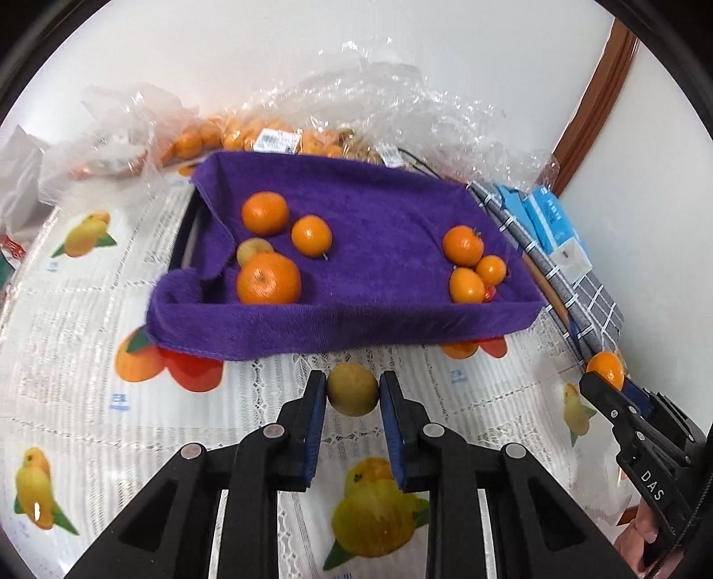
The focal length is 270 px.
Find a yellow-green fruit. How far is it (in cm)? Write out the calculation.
Location: (352, 389)
Edges: (353, 362), (353, 417)
Size in the image = 417 - 362 = 55 px
Physical size ≈ 2.6 cm
Depth = focal length × physical size / size in the image = 270 × 2.6 / 55 = 12.8 cm
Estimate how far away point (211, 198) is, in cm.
19.3
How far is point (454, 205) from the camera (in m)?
0.31
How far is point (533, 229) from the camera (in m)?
0.35
